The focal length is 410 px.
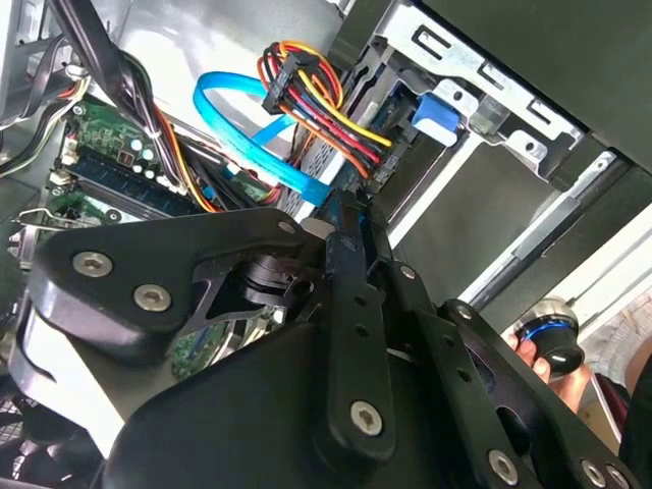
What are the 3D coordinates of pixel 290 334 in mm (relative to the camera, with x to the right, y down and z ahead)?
(-7, 19, 82)

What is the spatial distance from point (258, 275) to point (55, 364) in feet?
0.164

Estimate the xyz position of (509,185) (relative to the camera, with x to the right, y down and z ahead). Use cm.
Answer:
(9.8, -3.0, 21.1)

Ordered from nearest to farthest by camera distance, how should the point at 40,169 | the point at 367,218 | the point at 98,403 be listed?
the point at 98,403 < the point at 367,218 < the point at 40,169

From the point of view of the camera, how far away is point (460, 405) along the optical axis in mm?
74

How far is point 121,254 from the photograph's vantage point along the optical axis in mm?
74

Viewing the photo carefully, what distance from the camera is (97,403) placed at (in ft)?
0.205

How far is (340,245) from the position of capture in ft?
0.384

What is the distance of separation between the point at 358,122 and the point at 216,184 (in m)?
0.129

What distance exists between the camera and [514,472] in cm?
6.6

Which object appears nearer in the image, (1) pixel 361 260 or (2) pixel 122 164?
(1) pixel 361 260

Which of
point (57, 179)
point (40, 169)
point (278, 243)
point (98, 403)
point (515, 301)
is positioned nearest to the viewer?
point (98, 403)

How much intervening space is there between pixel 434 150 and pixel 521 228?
0.167 feet

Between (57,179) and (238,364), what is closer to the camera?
(238,364)

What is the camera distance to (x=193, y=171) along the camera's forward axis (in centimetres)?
25.9

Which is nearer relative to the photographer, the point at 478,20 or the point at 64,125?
the point at 478,20

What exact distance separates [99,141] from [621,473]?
1.089 ft

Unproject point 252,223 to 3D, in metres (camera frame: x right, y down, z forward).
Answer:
(-0.019, -0.005, 0.105)

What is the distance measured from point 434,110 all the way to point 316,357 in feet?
0.355

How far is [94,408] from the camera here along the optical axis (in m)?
0.063

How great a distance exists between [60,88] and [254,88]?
14.0cm

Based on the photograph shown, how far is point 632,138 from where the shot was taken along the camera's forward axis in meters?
0.136

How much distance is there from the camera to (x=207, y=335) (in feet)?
1.205
